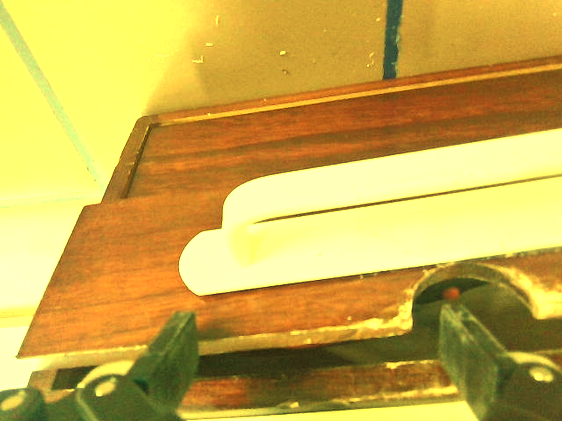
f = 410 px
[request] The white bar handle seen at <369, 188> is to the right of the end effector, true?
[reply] Yes.
